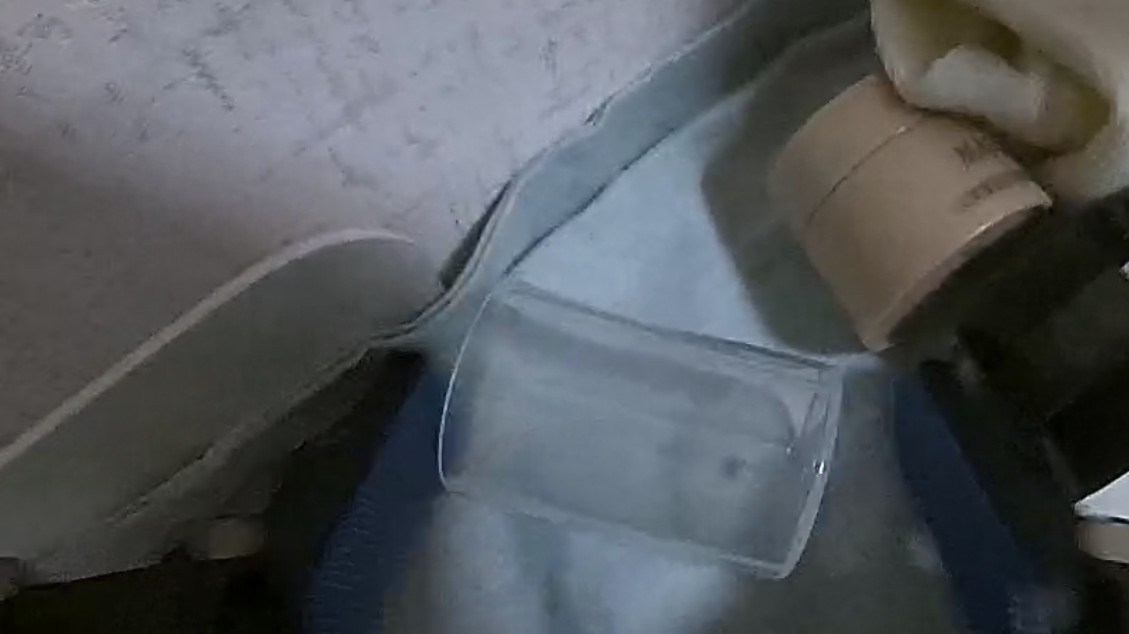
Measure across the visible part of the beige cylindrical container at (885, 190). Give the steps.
Physical size ≈ 3.0 cm
Edges: (813, 262), (974, 124)
Size in the image = sqrt((974 - 813)^2 + (262 - 124)^2) = 212 px
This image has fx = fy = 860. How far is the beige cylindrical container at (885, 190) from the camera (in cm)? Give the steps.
Depth = focal length * physical size / size in the image = 860 * 3.0 / 212 = 12.2 cm
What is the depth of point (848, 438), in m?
0.12
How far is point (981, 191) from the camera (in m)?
0.11
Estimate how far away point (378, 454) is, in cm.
9.2
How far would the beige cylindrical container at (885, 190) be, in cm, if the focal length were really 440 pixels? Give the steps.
Depth = focal length * physical size / size in the image = 440 * 3.0 / 212 = 6.2 cm
